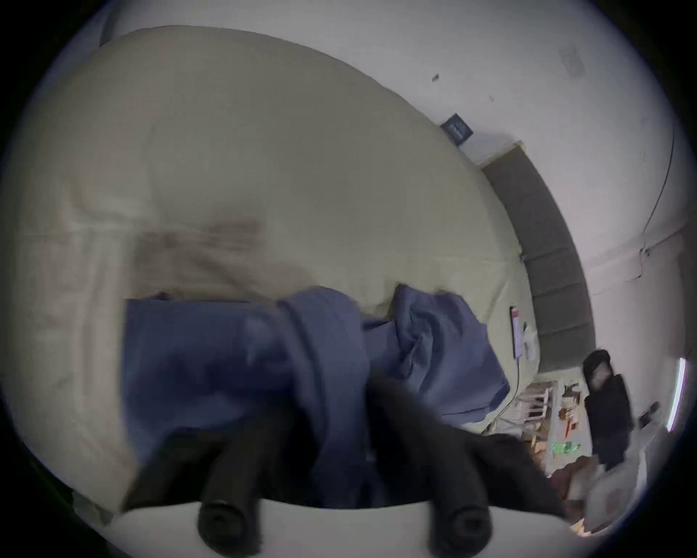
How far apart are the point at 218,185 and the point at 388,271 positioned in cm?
19.4

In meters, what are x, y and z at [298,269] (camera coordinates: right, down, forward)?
(-0.042, -0.009, 0.170)

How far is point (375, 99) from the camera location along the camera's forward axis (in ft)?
1.371

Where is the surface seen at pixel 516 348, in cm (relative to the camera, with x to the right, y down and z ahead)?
(49.7, 20.5, 45.7)

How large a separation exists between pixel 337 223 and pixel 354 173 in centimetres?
9.2

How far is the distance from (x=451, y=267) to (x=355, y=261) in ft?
0.666

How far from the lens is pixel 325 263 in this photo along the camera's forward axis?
186mm

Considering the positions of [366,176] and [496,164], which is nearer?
[366,176]

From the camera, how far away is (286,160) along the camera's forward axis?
0.193 meters

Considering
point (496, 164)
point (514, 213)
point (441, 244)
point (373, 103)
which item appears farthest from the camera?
point (496, 164)

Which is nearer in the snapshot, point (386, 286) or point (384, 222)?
point (386, 286)

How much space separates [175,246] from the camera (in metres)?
0.117

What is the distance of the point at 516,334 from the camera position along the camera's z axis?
18.62 inches

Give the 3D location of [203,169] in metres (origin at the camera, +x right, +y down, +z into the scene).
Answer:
(-0.133, -0.101, 0.139)

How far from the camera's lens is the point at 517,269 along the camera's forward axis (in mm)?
602

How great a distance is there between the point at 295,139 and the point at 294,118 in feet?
0.171

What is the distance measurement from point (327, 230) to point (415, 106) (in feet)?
3.216

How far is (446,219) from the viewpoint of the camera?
0.364m

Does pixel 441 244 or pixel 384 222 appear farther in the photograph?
pixel 441 244

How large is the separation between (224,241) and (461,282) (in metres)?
0.352

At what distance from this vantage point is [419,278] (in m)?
0.259

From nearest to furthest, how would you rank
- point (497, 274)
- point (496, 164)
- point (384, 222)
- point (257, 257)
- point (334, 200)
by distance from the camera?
1. point (257, 257)
2. point (334, 200)
3. point (384, 222)
4. point (497, 274)
5. point (496, 164)

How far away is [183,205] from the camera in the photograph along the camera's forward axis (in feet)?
0.409
